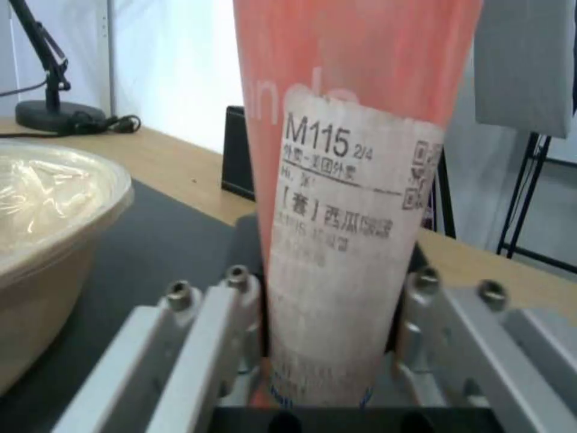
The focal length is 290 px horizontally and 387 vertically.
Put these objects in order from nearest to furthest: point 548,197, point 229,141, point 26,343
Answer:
point 26,343 < point 229,141 < point 548,197

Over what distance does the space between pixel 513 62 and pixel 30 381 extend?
1.547 metres

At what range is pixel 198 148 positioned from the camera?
0.637 meters

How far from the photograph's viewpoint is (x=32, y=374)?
0.512 feet

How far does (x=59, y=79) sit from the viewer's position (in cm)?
58.2

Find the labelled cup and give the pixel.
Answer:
[342, 229]

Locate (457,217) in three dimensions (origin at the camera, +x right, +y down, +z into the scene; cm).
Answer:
(131.2, 1.4, 226.8)

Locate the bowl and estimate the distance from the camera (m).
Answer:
[48,204], 0.223 m

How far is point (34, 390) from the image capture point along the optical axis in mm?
150

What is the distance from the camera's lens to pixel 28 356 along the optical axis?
0.469 feet

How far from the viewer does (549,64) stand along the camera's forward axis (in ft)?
3.401

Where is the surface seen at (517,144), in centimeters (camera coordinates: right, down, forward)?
(154.9, -36.1, 196.5)

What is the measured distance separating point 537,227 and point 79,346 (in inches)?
103.35

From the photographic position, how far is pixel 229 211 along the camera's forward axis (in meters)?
0.414

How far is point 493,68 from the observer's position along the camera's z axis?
1270mm

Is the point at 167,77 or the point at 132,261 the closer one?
the point at 132,261

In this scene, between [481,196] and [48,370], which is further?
[481,196]

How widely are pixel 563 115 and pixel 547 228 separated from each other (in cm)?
131.3

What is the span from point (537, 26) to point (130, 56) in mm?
1349
